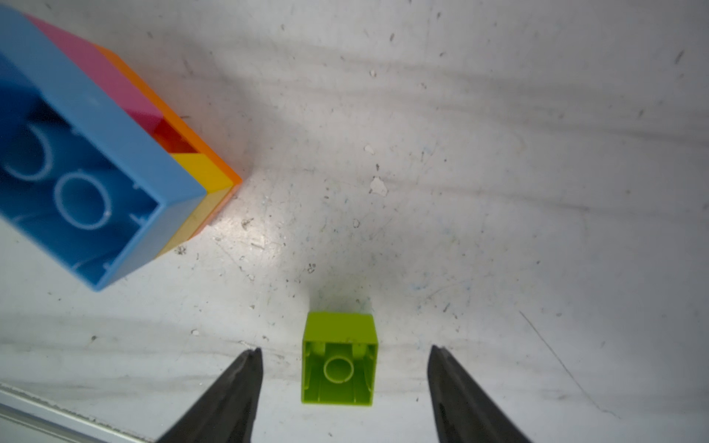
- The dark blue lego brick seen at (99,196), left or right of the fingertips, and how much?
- 6.9 centimetres to the left
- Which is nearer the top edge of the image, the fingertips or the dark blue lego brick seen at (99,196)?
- the dark blue lego brick seen at (99,196)
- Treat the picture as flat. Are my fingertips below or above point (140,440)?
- above
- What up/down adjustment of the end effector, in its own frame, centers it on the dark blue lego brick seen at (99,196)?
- 6.3 centimetres up
